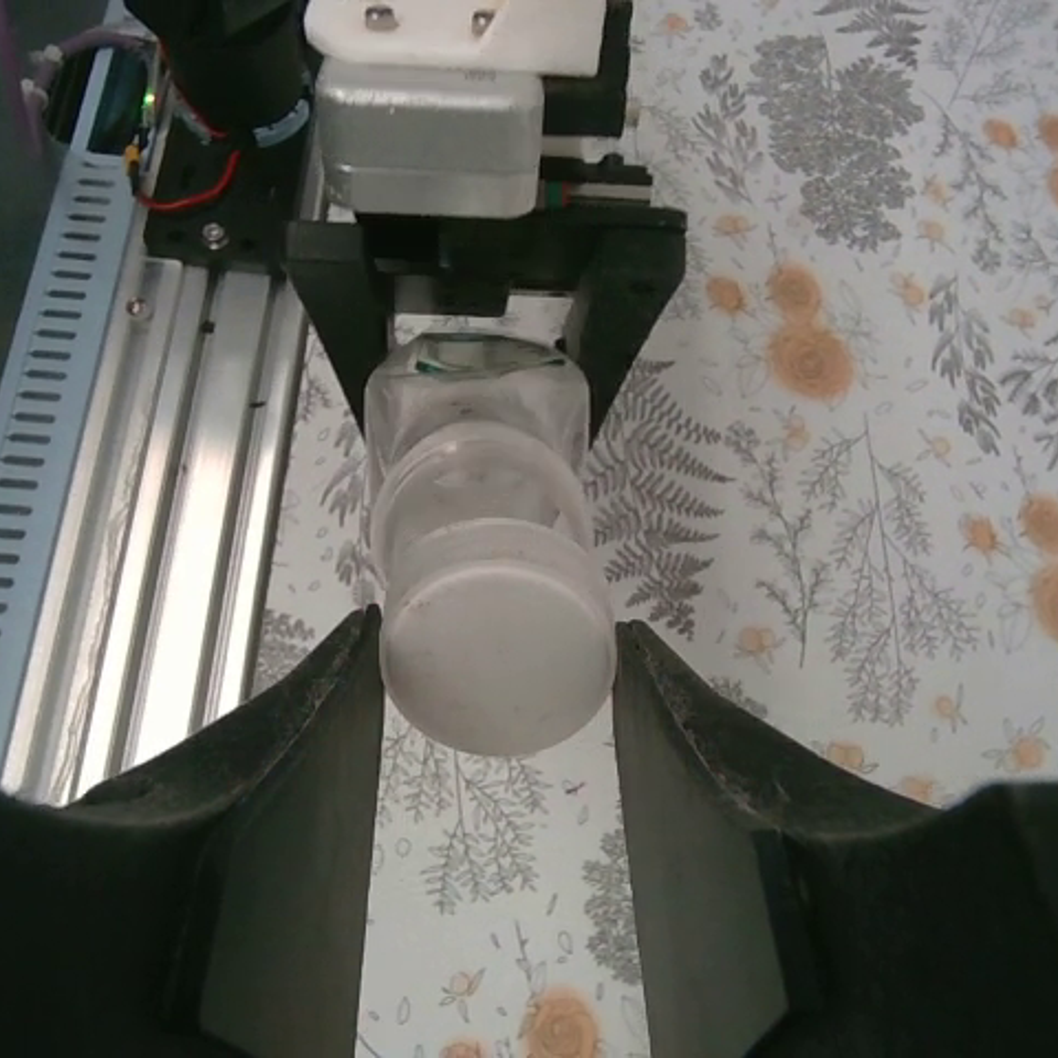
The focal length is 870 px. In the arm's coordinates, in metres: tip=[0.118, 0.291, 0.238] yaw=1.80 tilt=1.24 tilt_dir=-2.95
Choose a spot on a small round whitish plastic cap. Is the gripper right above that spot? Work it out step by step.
Small round whitish plastic cap: at (497, 629)
Where the gripper would land: (503, 637)
Error right in the picture ~ -0.003 m
Error up in the picture ~ -0.002 m
Picture right, in the arm's axes = (cos(yaw), sin(yaw)) = (cos(1.80), sin(1.80)) = (-0.227, 0.974)
Picture up, in the arm's axes = (-sin(yaw), cos(yaw)) = (-0.974, -0.227)
Move = error right * picture right + error up * picture up = -0.003 * (-0.227, 0.974) + (-0.002) * (-0.974, -0.227) = (0.003, -0.002) m
Target = tip + move = (0.118, 0.291) + (0.003, -0.002) = (0.121, 0.289) m
Length of the move = sqrt(0.003**2 + (-0.002)**2) = 0.004 m
Lined up (within 0.02 m)? 0.004 < 0.02, so yes
